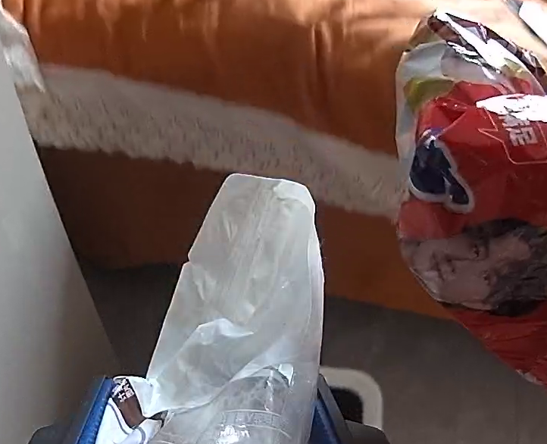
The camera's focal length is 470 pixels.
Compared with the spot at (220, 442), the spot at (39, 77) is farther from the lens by 12 inches.
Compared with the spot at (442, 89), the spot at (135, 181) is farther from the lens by 16 inches.
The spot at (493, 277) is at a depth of 4 inches.
